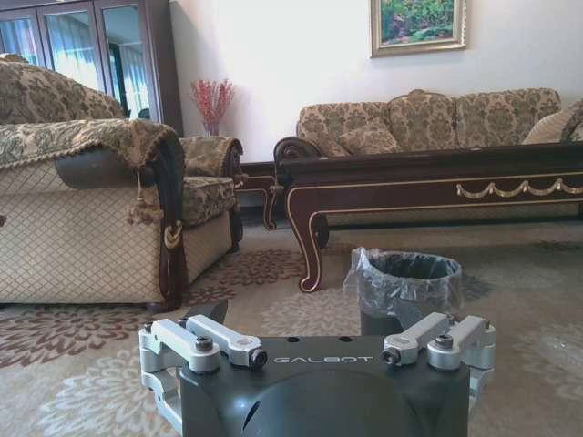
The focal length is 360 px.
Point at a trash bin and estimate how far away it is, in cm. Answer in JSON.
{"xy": [402, 287], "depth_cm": 69.9}
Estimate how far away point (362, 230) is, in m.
2.48
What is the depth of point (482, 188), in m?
1.25
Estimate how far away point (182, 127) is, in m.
3.38
